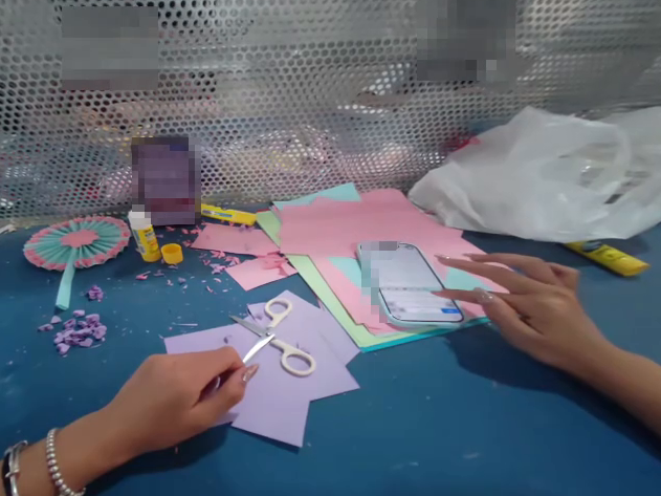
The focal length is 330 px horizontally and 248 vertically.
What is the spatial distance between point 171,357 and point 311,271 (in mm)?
228

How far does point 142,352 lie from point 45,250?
0.796ft

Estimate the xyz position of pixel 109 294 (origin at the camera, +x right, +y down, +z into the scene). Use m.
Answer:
(-0.248, 0.072, 0.323)

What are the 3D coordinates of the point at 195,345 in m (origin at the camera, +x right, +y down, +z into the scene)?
(-0.126, 0.126, 0.295)

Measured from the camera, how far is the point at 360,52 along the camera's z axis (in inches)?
48.74

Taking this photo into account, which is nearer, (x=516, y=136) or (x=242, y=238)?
(x=242, y=238)

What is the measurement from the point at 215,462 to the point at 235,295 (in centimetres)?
19.6

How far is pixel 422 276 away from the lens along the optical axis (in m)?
0.42

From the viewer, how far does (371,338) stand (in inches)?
13.60

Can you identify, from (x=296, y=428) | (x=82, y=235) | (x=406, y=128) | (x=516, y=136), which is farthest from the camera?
(x=406, y=128)

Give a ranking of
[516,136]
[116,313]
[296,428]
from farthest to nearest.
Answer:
[516,136] > [116,313] > [296,428]

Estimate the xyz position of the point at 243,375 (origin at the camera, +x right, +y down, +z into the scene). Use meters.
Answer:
(-0.060, 0.121, 0.226)

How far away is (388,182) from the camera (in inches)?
25.14

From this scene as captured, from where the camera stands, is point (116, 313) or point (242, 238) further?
point (242, 238)

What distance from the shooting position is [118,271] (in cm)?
35.7

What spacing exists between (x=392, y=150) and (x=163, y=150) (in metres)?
0.49

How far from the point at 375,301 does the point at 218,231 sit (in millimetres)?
244

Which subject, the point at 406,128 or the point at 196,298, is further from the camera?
the point at 406,128

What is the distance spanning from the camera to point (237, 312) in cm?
34.0

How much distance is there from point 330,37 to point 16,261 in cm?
134.2

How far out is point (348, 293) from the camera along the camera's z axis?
390mm

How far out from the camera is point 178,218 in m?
0.43

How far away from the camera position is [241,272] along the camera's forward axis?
39.5 centimetres
